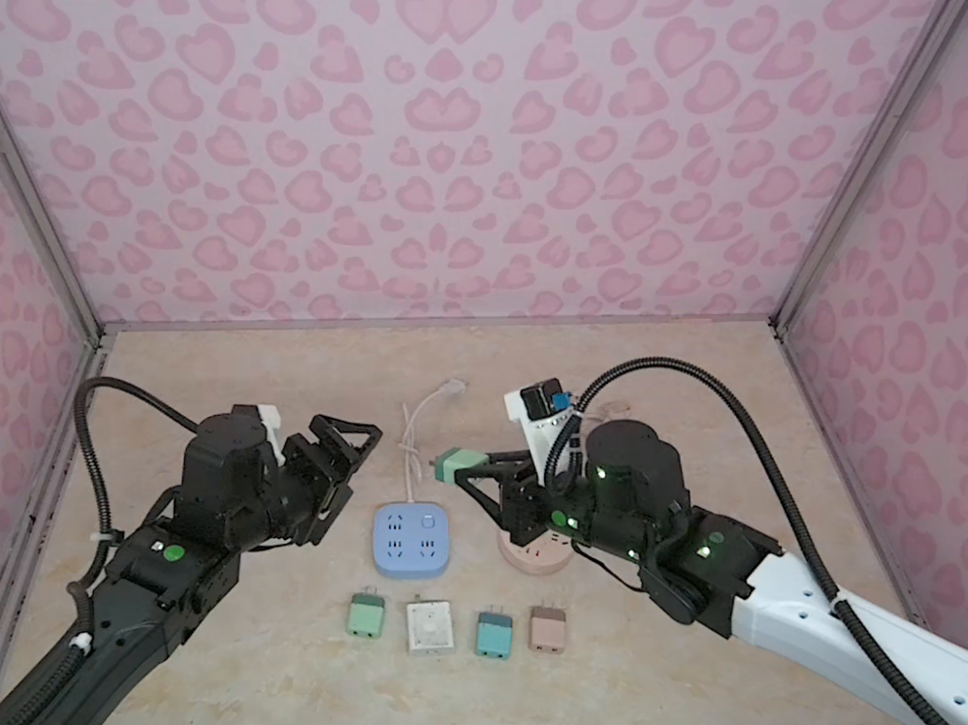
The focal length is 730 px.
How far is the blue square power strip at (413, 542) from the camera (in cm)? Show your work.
True span ≈ 9.8 cm
Edges: (413, 503), (413, 580)
Span in pixels = 580 - 503 = 77 px
Distance = focal length * true span / span in pixels = 730 * 9.8 / 77 = 92.9 cm
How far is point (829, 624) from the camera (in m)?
0.499
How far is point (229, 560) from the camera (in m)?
0.575
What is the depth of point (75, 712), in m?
0.459
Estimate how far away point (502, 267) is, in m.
1.182
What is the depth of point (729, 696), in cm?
84.9
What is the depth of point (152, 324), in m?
1.263
